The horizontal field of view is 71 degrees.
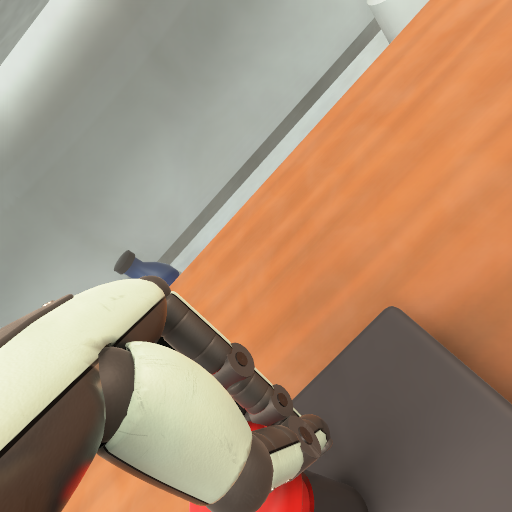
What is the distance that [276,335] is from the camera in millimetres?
310

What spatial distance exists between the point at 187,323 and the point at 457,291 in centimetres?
18.0

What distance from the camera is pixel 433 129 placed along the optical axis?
1.040 ft

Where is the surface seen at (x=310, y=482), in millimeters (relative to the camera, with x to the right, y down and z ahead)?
(20, 84, 133)

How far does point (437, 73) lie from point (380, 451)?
1.161 ft

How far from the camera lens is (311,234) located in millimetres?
353

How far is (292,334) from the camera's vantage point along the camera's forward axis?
298 mm

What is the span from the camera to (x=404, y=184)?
0.30 m

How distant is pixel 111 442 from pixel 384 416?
5.39 inches

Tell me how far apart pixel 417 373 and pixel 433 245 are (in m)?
0.12

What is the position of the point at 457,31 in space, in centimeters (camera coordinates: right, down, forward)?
(20.8, -23.1, 37.2)

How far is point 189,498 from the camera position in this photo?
78 millimetres

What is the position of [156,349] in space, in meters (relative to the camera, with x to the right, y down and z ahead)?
(-0.022, 0.020, 0.079)

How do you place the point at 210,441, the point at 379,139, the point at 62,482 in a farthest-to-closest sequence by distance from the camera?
1. the point at 379,139
2. the point at 210,441
3. the point at 62,482

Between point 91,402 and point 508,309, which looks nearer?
point 91,402

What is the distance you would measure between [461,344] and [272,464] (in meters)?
0.16

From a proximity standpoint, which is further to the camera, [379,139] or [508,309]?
[379,139]

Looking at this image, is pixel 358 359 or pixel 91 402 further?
pixel 358 359

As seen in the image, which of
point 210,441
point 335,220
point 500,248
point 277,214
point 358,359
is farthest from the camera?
point 277,214

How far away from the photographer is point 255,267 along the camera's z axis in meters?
0.39

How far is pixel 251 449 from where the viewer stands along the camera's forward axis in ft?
0.28

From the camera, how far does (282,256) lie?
0.37 meters

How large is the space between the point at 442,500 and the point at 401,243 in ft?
0.57
